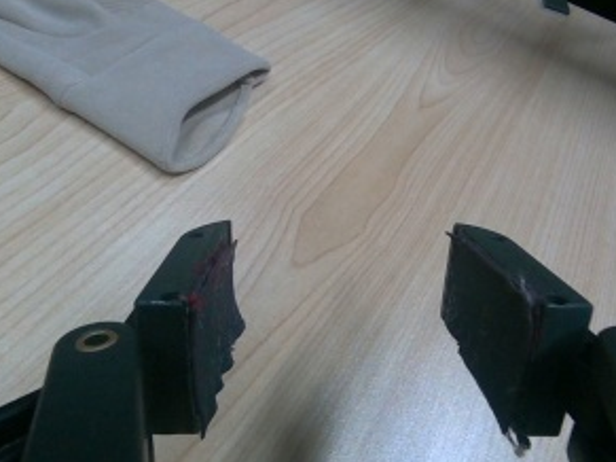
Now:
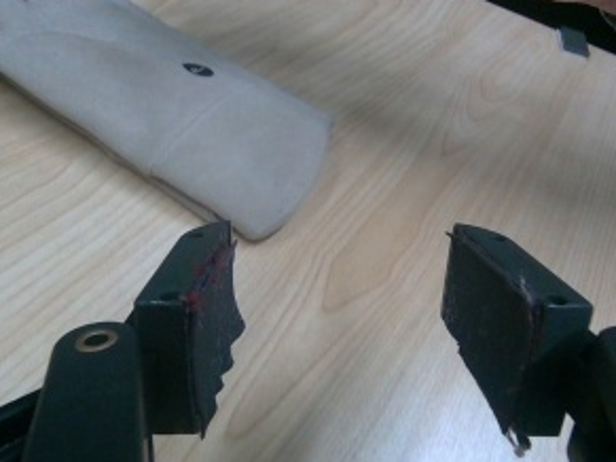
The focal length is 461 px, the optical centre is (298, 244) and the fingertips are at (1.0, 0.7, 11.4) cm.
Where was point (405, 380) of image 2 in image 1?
[381, 337]
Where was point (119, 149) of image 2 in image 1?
[59, 99]
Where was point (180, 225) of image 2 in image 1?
[136, 176]
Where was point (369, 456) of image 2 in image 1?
[343, 415]
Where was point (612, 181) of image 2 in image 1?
[593, 137]
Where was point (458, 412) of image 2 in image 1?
[437, 369]
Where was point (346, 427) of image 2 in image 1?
[317, 387]
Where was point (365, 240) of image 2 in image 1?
[338, 193]
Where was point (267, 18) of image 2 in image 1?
out of view
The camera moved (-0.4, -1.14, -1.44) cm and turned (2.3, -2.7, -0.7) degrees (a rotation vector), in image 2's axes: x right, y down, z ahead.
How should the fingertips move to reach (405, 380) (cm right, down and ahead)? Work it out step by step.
Same point in image 1: (381, 337)
Lens distortion: small
Corrected for the turn = (381, 337) rotated by (-2.3, 2.7, 0.7) degrees = (403, 359)
Parallax in y = 359 − 380 = -21 px
Pixels from centre = 359 − 244 = 115 px
Depth = (focal length × move down − pixels from centre × move ahead) / parallax = (461 × (-1.14) − 115 × (-1.44)) / (-21) = (-525.54 − (-165.6)) / (-21) = -359.94 / (-21) = 17.1 cm
Right of the camera = (x − centre x) × depth / focal length = (405 − 298) × 17.1 / 461 = 4.0 cm
Down from the camera = (y − centre y) × depth / focal length = (380 − 244) × 17.1 / 461 = 5.0 cm
Offset = (right, down, depth) − fingertips = (4.0, 5.0, 17.1) − (1.0, 0.7, 11.4) = (3.0, 4.3, 5.7) cm
Between the fingers? no
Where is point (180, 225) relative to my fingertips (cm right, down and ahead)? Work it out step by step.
Same point in image 1: (136, 176)
Lens distortion: small
Corrected for the turn = (136, 176) rotated by (-2.3, 2.7, 0.7) degrees = (161, 194)
Parallax in y = 194 − 225 = -31 px
Pixels from centre = 194 − 244 = -50 px
Depth = (focal length × move down − pixels from centre × move ahead) / parallax = (461 × (-1.14) − (-50) × (-1.44)) / (-31) = (-525.54 − 72) / (-31) = -597.54 / (-31) = 19.3 cm
Right of the camera = (x − centre x) × depth / focal length = (180 − 298) × 19.3 / 461 = -4.9 cm
Down from the camera = (y − centre y) × depth / focal length = (225 − 244) × 19.3 / 461 = -0.8 cm
Offset = (right, down, depth) − fingertips = (-4.9, -0.8, 19.3) − (1.0, 0.7, 11.4) = (-5.9, -1.5, 7.9) cm
Between the fingers? no
